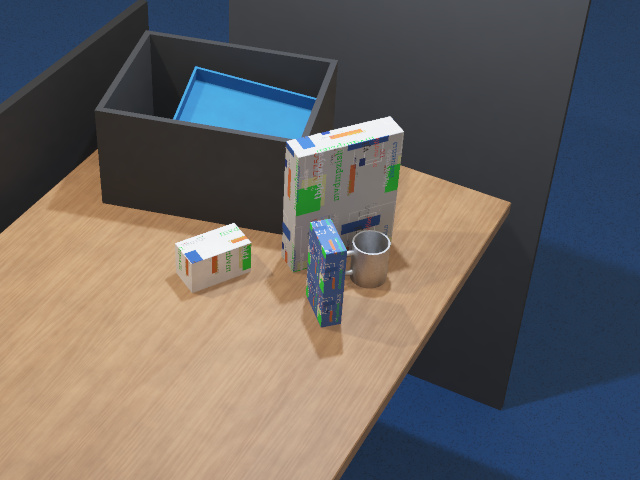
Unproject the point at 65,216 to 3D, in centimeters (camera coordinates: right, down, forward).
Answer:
(-49.3, -4.6, 236.1)

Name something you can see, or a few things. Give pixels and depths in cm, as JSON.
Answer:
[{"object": "box", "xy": [326, 272], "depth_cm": 207.7}]

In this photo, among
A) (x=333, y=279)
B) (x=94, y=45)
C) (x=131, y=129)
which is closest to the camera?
(x=333, y=279)

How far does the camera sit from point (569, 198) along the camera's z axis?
396.0 cm

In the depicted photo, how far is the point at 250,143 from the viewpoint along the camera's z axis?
7.310ft

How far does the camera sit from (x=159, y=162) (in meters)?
2.30

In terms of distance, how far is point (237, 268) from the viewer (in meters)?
2.24

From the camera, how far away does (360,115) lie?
2.89 meters

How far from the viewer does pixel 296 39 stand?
284.7 centimetres

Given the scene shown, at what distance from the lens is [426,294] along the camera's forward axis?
2.24 metres

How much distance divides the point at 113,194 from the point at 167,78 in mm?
303

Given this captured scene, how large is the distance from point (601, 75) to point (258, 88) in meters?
2.40

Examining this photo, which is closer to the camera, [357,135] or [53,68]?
[357,135]

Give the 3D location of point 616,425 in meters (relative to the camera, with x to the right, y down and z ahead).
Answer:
(0.784, 0.490, 3.220)

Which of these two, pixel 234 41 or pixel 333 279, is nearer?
pixel 333 279

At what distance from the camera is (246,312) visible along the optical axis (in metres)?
2.18

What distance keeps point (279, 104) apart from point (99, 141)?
0.39 meters

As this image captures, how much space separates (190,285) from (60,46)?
254.3cm
